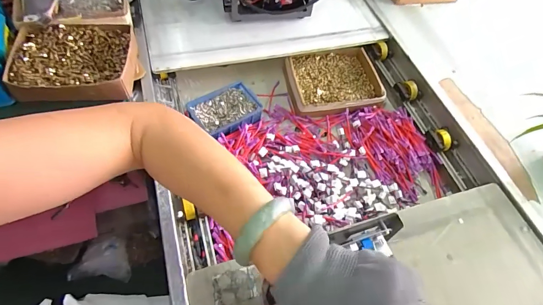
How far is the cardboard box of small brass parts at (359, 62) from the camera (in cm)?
83.1
